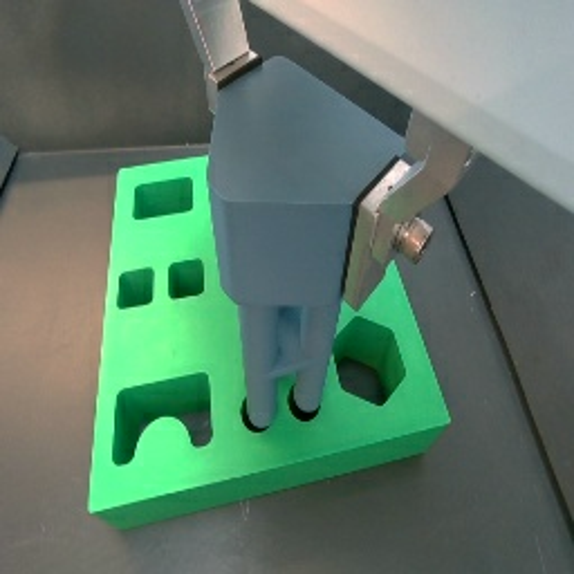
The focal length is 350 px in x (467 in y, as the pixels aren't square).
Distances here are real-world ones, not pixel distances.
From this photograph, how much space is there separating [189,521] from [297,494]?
0.254 ft

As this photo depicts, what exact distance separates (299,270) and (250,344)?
0.047m

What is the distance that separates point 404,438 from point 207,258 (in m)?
0.178

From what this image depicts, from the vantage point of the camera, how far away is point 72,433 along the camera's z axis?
270mm

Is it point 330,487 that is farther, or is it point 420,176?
point 330,487

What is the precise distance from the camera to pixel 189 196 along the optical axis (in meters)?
0.343

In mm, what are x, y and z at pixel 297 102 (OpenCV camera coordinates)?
(6, -53, 134)

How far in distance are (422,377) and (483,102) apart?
0.202 metres

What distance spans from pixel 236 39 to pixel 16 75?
14.35 inches

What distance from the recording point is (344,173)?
114 millimetres

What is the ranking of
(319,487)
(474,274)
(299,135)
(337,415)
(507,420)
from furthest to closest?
1. (474,274)
2. (507,420)
3. (319,487)
4. (337,415)
5. (299,135)

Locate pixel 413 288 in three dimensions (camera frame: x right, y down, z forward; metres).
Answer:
(0.129, 0.001, 0.339)

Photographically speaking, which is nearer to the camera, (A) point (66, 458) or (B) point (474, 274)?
(A) point (66, 458)

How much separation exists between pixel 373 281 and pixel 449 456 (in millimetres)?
194

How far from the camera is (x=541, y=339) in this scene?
286 mm

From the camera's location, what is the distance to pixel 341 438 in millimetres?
224

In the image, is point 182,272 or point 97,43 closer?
point 182,272

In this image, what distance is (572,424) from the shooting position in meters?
0.257

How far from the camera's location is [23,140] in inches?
15.97

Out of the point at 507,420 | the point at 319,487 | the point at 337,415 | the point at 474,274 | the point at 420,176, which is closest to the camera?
the point at 420,176

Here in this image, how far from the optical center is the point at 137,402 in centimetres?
24.9

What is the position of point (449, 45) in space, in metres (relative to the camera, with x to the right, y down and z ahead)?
(0.032, -0.034, 0.066)

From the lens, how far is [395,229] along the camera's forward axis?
0.108m
